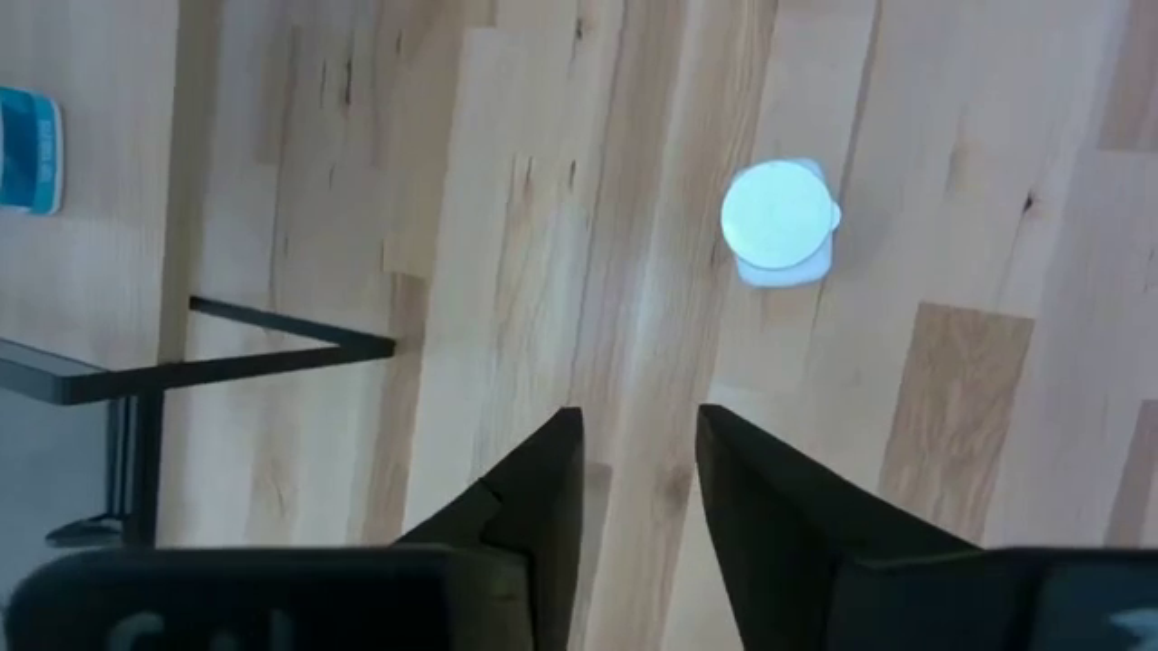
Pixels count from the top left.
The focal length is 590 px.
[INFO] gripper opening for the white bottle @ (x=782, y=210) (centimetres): 4
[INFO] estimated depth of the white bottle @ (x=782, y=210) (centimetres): 21
